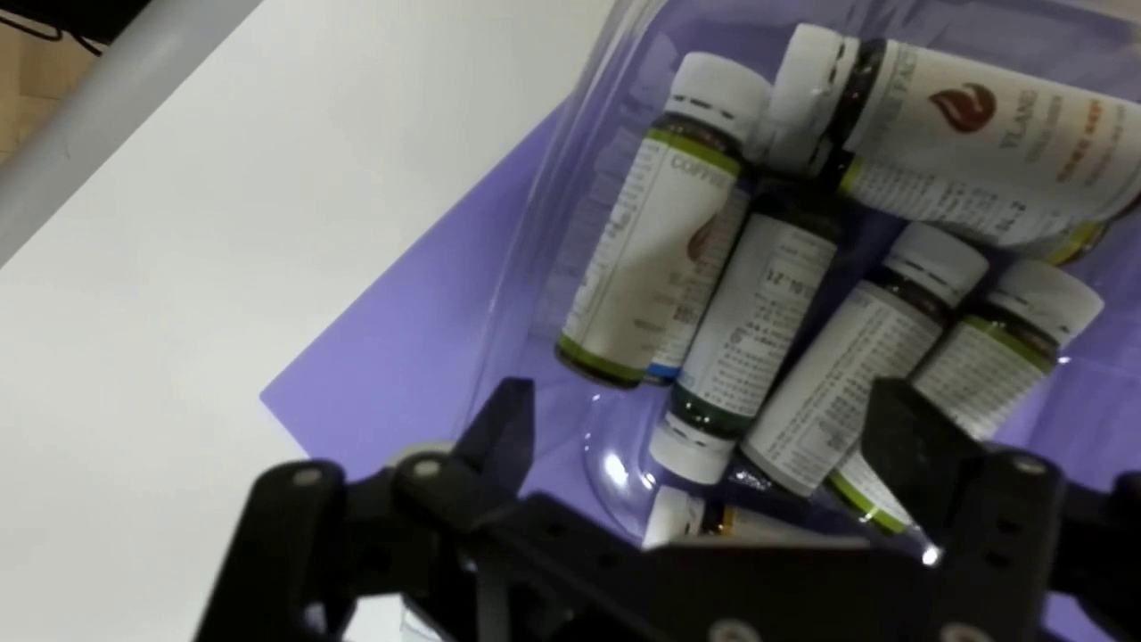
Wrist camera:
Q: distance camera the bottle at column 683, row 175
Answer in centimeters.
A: The bottle at column 683, row 175 sits about 15.6 cm away.
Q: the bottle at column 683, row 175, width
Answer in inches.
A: Maybe 1.0 in.
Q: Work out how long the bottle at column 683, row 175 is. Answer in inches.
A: Around 3.3 in long.
